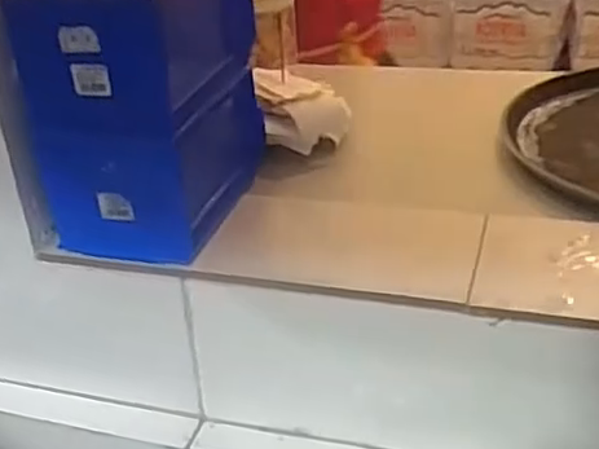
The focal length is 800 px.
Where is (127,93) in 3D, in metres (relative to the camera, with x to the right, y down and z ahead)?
(-0.137, -0.103, 0.639)

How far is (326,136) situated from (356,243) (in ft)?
0.609

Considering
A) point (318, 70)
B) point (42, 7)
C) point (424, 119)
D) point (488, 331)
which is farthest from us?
point (318, 70)

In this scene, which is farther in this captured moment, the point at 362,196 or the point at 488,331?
the point at 362,196

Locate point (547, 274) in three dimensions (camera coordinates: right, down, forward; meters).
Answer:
(0.203, 0.042, 0.672)

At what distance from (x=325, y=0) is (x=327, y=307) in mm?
979

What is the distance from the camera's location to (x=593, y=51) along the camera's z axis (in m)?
2.115

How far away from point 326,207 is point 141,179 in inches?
7.54

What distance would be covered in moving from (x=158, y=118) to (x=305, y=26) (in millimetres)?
937

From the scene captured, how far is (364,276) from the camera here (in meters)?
0.678

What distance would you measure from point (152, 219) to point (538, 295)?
1.075 feet

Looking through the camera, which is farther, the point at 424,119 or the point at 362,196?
the point at 424,119

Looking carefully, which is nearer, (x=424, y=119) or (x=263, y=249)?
(x=263, y=249)

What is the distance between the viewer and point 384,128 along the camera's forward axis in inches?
35.96

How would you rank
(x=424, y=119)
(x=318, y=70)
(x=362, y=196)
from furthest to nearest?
(x=318, y=70), (x=424, y=119), (x=362, y=196)

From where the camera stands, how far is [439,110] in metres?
0.932

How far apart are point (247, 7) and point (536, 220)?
32.8cm

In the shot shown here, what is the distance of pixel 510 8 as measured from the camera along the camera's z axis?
210.7cm

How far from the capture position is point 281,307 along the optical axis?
0.684 metres

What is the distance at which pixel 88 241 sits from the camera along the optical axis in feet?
2.341

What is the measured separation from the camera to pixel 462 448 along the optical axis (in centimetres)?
69.5

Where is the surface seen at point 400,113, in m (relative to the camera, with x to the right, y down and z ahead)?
(0.115, -0.127, 0.944)

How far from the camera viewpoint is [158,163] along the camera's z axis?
66.3 cm
